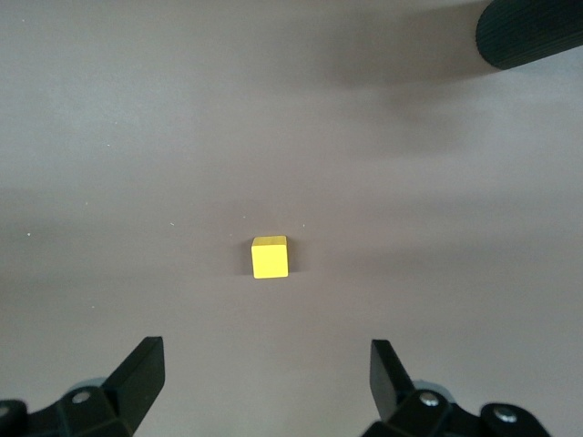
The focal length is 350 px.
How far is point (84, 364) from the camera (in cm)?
58.8
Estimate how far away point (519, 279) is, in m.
0.570
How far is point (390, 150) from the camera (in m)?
0.522
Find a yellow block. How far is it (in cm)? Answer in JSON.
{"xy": [268, 249], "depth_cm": 49.6}
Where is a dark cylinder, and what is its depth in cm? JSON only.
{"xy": [519, 32], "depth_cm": 39.5}
